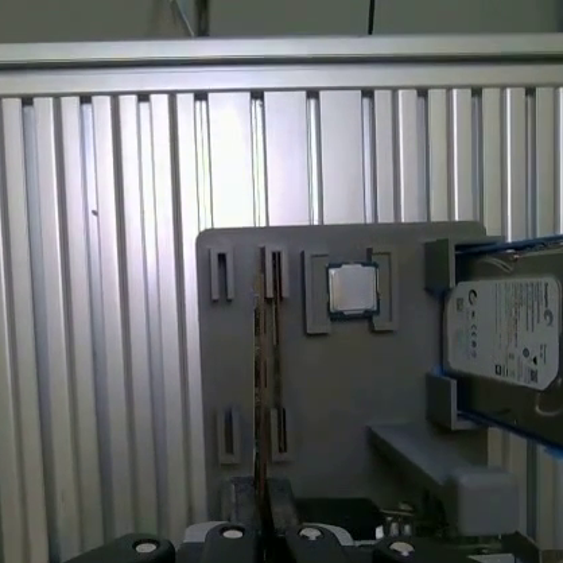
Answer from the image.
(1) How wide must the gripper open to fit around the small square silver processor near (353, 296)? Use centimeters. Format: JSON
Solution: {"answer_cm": 3.3}
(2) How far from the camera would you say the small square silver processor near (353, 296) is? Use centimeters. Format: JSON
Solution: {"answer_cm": 36.0}
